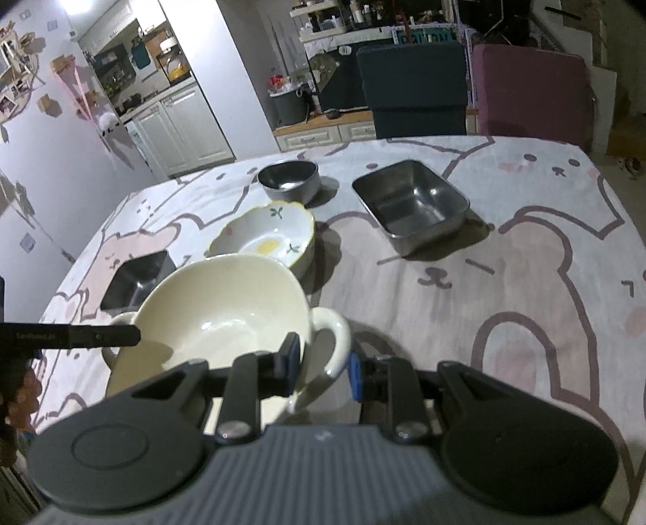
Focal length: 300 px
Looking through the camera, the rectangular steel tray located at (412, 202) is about 38.8 cm away.
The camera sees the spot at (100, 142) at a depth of 90.5 cm.
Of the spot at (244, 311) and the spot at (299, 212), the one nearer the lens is the spot at (244, 311).
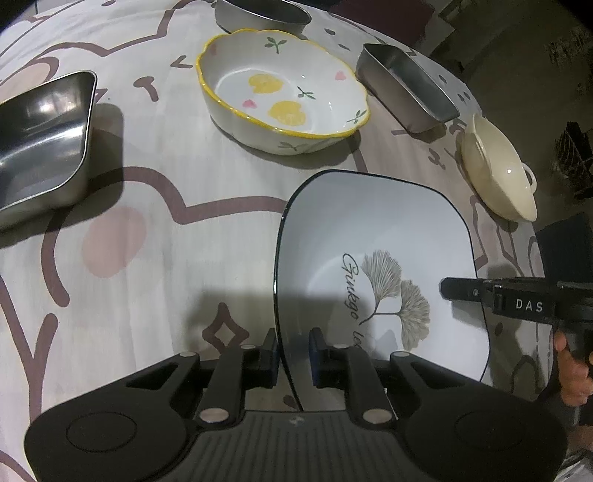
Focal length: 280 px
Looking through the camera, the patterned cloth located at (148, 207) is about 16.1 cm away.
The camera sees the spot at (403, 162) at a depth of 26.6 cm.
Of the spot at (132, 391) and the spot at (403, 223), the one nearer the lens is the spot at (132, 391).
